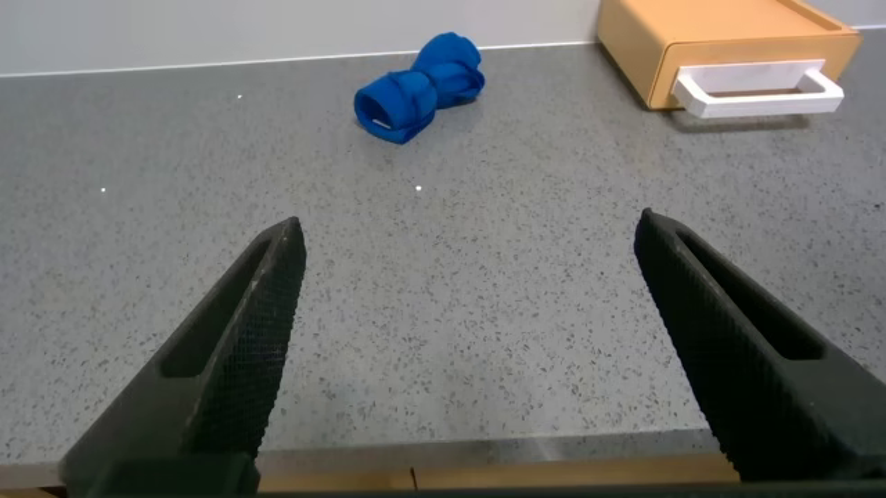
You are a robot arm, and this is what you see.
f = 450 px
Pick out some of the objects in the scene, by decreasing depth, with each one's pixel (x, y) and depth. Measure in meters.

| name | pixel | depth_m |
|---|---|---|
| blue cloth | [396, 107] | 0.461 |
| orange drawer box | [670, 51] | 0.450 |

